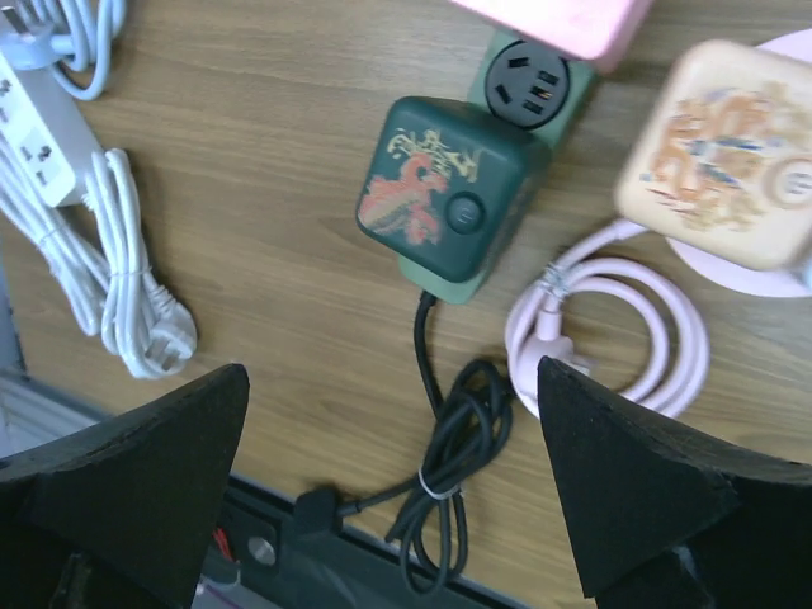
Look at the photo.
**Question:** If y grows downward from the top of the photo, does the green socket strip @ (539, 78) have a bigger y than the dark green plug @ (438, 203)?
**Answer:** No

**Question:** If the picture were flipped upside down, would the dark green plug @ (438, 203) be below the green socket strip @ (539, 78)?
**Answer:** No

